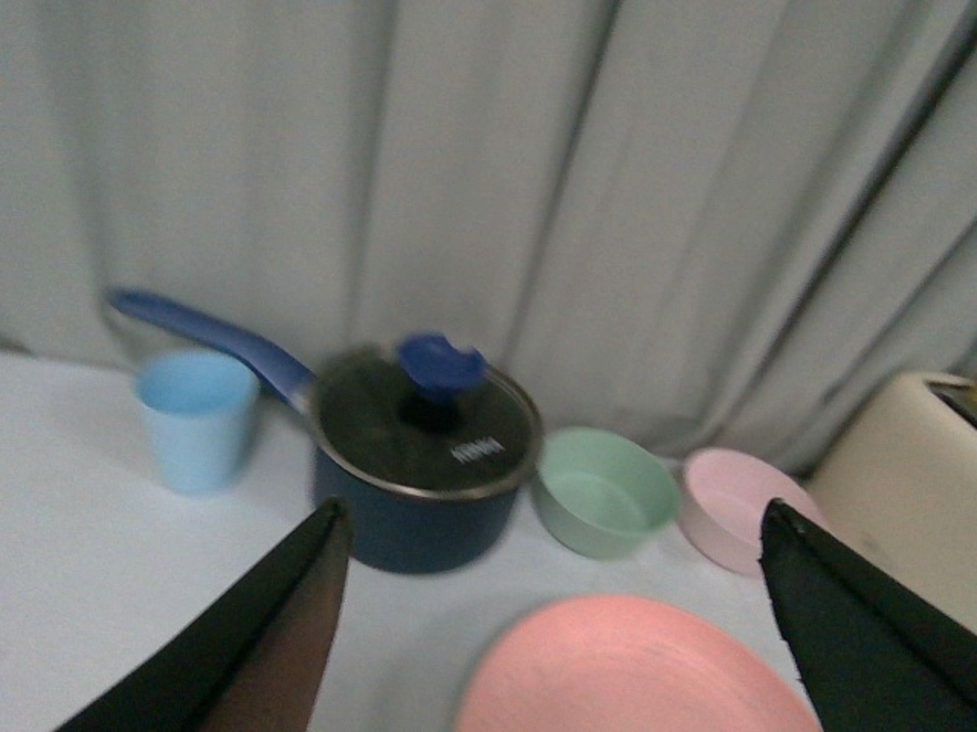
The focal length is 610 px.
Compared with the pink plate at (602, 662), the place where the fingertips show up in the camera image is higher.
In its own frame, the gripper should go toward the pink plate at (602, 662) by 6.4 cm right and 28.3 cm down.
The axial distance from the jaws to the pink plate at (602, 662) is 16.5 cm.
